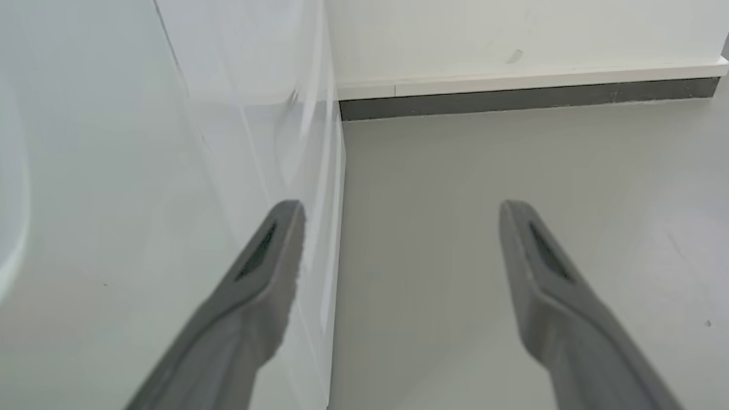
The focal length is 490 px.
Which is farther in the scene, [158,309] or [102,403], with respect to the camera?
[102,403]

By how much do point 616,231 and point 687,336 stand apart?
0.550 ft

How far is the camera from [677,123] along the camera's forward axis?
816mm

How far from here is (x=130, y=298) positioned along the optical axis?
296mm

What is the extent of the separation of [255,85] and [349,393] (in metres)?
0.363

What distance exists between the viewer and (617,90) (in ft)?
2.810

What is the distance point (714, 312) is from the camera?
0.547 m

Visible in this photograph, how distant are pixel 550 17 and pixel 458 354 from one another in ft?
1.837

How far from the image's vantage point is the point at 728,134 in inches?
30.75

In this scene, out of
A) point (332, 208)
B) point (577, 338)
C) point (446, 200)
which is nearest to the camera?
point (577, 338)

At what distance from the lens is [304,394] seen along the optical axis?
1.310 ft

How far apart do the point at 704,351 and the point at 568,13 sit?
0.538 meters

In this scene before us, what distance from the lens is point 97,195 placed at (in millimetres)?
240

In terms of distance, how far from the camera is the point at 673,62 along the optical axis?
821 mm

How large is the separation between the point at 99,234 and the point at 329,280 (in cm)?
32.7

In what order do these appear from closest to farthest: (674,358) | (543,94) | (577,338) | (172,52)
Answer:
1. (577,338)
2. (172,52)
3. (674,358)
4. (543,94)

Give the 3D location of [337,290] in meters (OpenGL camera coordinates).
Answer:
(-0.035, -0.109, -0.640)

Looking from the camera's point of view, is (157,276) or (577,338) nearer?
(577,338)

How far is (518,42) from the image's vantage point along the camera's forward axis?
80.9 cm

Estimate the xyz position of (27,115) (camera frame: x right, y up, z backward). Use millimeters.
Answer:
(-140, 37, -209)

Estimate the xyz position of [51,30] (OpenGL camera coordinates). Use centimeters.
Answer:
(-11.5, 6.4, -18.3)

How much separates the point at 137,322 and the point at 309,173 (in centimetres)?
21.4

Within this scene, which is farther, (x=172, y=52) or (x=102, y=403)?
(x=102, y=403)
